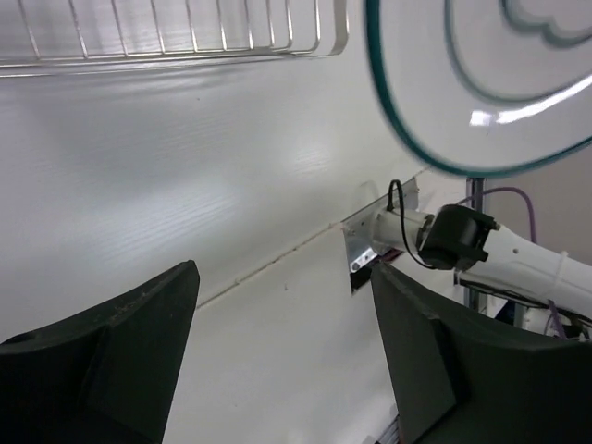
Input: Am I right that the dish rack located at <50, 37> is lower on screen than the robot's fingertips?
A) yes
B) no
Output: B
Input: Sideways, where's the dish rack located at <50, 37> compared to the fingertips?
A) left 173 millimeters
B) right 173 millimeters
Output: A
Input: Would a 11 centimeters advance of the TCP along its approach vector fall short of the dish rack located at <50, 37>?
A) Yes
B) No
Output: A
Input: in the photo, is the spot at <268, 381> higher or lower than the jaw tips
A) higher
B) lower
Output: B
